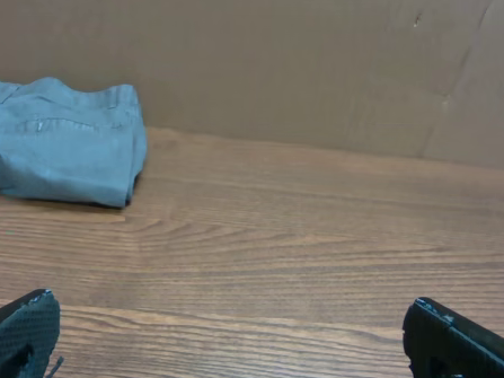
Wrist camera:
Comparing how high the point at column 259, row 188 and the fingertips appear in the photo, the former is higher.
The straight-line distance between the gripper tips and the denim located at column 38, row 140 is 409 mm.
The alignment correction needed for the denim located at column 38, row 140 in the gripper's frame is 229 mm left and 72 mm down.
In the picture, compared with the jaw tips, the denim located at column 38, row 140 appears higher.
